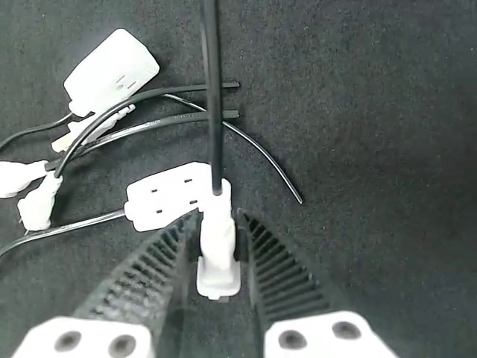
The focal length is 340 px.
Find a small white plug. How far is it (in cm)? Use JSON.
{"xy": [35, 208], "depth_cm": 20.7}
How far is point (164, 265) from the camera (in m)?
0.098
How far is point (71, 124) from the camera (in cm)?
20.2
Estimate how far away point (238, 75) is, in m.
0.196
